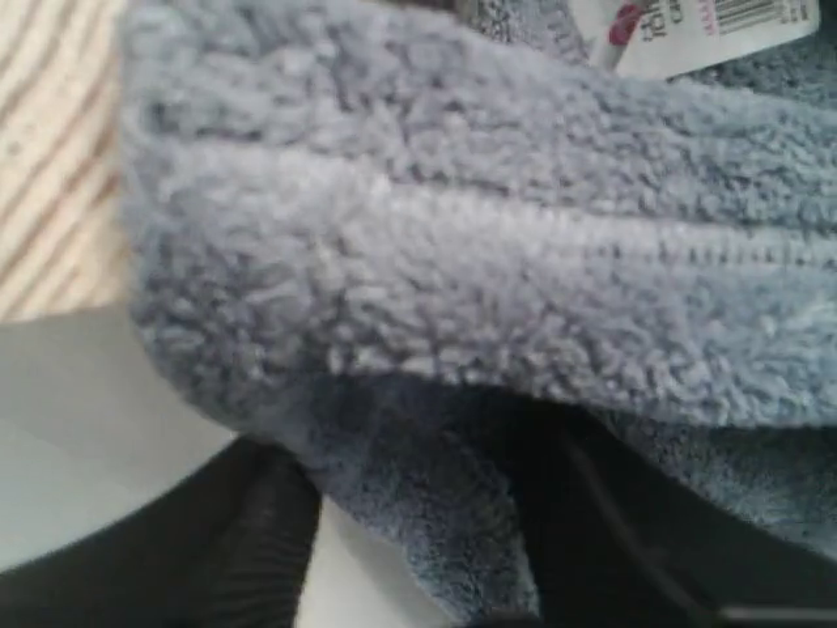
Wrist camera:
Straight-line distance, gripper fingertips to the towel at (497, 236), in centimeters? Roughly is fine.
About 6 centimeters straight-line.

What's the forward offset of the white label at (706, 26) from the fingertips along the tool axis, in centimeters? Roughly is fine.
Approximately 4 centimeters.

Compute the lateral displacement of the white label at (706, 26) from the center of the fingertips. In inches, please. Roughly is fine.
2 inches right to line up with the white label at (706, 26).

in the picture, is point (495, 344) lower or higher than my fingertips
In the picture, point (495, 344) appears higher than the fingertips.

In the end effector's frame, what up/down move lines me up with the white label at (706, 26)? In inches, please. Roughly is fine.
The gripper's vertical error to the white label at (706, 26), expressed in its own frame, is 3 inches up.

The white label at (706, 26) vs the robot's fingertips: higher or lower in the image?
The white label at (706, 26) is higher in the image.

